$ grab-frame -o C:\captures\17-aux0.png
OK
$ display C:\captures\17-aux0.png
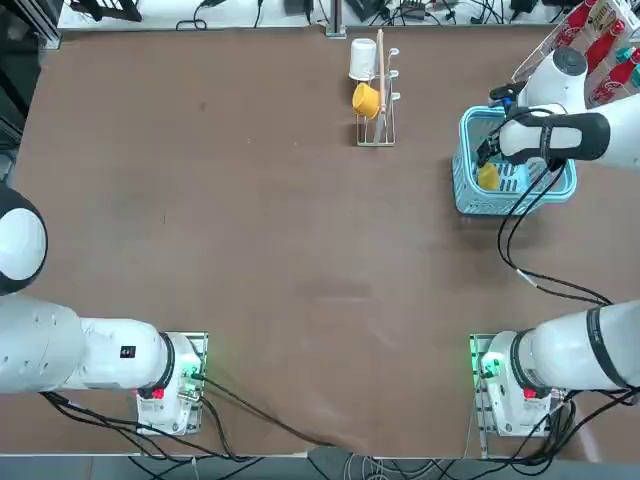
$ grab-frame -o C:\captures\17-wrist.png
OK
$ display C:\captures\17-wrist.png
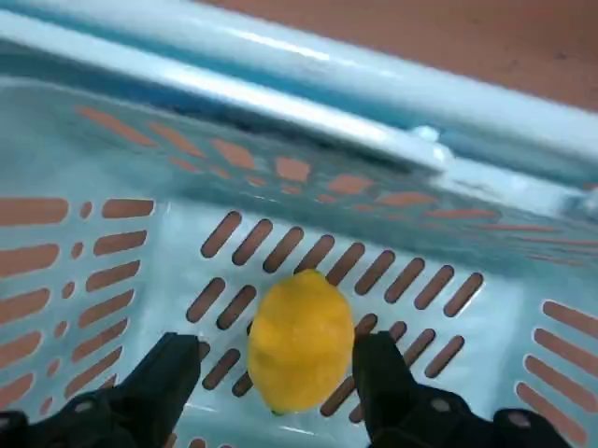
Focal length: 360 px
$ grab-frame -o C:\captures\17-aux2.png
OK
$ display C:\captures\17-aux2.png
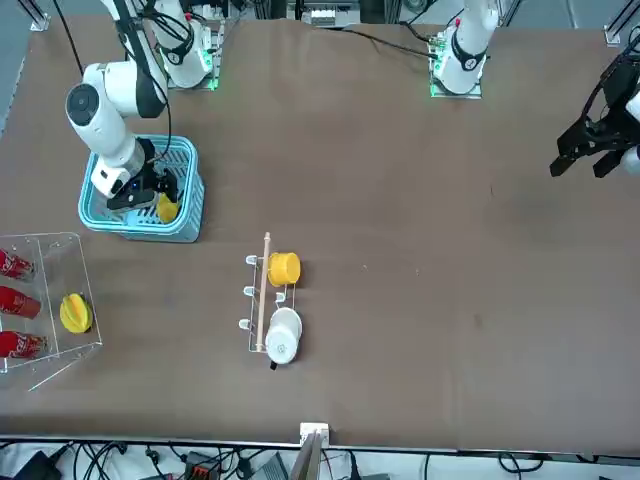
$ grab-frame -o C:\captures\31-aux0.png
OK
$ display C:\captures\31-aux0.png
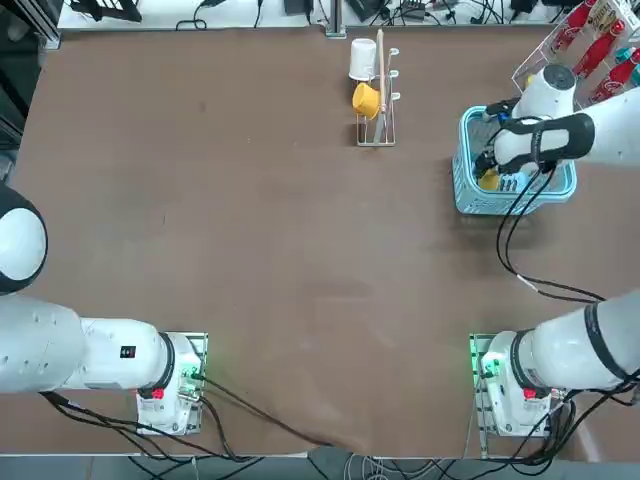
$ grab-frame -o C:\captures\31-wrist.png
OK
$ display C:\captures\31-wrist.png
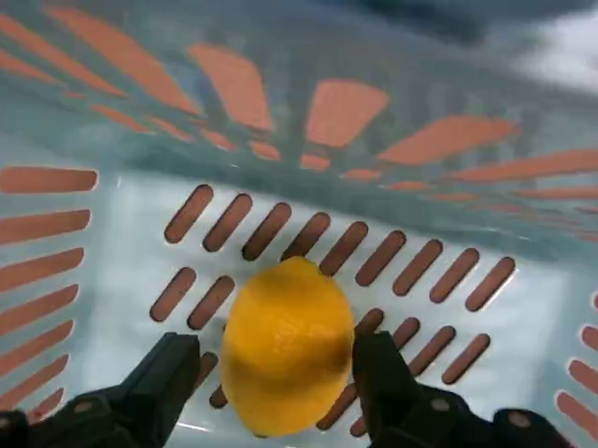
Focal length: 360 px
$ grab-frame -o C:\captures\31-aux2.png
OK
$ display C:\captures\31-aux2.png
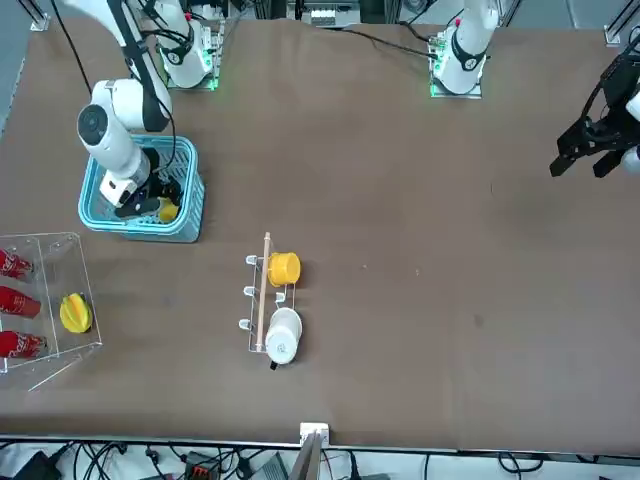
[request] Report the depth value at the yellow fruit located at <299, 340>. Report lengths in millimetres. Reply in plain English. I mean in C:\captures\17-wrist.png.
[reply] The range from the camera to the yellow fruit located at <299, 340> is 195 mm.
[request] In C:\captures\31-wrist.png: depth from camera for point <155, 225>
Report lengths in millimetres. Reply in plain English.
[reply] The distance from the camera to point <155, 225> is 198 mm.
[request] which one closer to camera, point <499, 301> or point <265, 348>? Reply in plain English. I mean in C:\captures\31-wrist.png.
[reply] Of point <499, 301> and point <265, 348>, the one in front from the camera's view is point <265, 348>.
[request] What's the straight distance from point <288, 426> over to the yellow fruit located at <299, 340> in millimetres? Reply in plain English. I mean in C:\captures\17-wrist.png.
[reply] The segment joining point <288, 426> and the yellow fruit located at <299, 340> has a length of 105 mm.
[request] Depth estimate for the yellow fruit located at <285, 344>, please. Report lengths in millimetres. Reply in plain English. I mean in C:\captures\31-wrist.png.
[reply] The yellow fruit located at <285, 344> sits 148 mm from the camera.
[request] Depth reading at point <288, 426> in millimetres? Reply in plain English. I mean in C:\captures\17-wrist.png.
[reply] The camera's distance to point <288, 426> comes out to 260 mm.
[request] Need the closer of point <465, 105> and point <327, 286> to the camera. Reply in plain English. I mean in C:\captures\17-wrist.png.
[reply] From the camera's viewpoint, the closer of point <465, 105> and point <327, 286> is point <465, 105>.
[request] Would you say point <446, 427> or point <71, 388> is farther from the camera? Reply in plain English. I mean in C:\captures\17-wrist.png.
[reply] As for point <446, 427> and point <71, 388>, the farther away is point <71, 388>.
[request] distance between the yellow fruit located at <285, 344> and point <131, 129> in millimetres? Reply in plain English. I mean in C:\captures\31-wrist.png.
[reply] Taking depth into account, the yellow fruit located at <285, 344> and point <131, 129> are 116 mm apart.
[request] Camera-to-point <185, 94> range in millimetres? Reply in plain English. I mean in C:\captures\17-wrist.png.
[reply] The camera sees point <185, 94> at a depth of 70 mm.
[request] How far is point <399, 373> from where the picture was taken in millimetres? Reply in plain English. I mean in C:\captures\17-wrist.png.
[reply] In camera coordinates, point <399, 373> has a depth of 109 mm.
